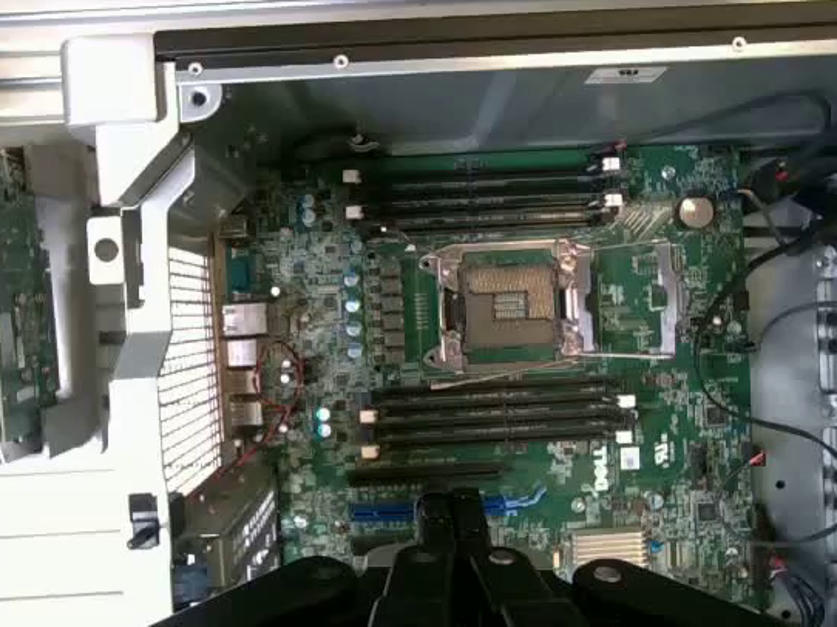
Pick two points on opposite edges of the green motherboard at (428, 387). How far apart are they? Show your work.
Real span ≈ 25.5 cm
Opposite edges: (264, 395), (696, 375)
Span in pixels = sqrt((696 - 264)^2 + (395 - 375)^2) = 432 px
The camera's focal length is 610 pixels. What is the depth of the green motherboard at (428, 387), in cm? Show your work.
Distance from the camera = focal length * real span / span in pixels = 610 * 25.5 / 432 = 36.0 cm
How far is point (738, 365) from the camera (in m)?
0.357
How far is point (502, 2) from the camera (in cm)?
36.6
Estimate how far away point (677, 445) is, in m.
0.359
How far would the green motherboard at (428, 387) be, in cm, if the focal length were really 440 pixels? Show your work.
Distance from the camera = focal length * real span / span in pixels = 440 * 25.5 / 432 = 26.0 cm
